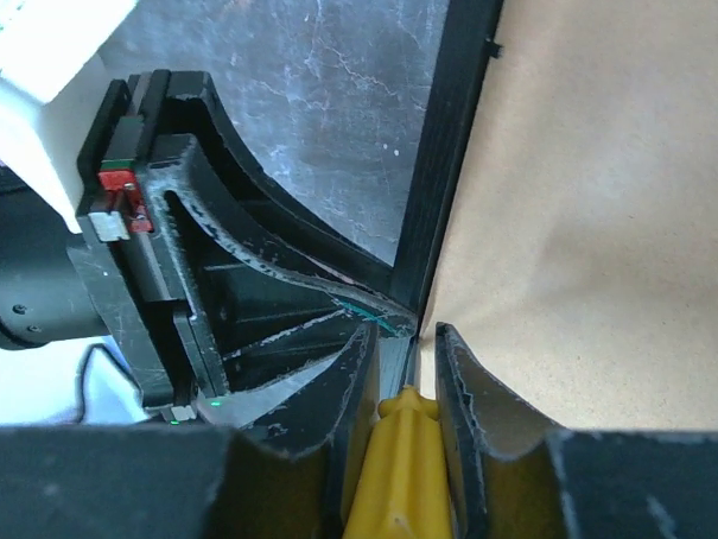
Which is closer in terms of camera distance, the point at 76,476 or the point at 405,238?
the point at 76,476

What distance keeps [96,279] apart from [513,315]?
0.138 meters

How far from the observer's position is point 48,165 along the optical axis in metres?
0.122

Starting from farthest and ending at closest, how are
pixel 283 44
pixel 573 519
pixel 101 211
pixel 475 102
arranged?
pixel 283 44 → pixel 475 102 → pixel 101 211 → pixel 573 519

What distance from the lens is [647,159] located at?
0.472 ft

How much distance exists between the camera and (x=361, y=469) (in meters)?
0.088

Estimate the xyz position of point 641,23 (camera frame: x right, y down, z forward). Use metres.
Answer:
(0.080, -0.070, 0.137)

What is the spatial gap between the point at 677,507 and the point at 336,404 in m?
0.064

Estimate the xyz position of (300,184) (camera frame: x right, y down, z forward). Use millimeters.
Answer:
(-32, -47, 293)

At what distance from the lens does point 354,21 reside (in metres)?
0.238

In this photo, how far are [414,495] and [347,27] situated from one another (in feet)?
0.720

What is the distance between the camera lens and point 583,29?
0.488 feet

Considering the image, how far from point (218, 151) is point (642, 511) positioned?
167 mm

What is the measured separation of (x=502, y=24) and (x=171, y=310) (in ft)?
0.469

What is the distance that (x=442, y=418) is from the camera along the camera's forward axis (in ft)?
0.324

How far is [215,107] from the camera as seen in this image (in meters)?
0.174

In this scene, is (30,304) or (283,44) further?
(283,44)

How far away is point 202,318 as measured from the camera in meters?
0.167

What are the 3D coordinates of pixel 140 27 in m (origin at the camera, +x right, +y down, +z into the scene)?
(-0.153, -0.170, 0.380)

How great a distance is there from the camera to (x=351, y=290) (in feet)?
0.628

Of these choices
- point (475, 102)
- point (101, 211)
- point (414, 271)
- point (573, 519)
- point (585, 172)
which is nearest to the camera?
point (573, 519)

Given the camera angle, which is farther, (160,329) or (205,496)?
(160,329)

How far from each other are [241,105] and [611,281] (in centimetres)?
24.0
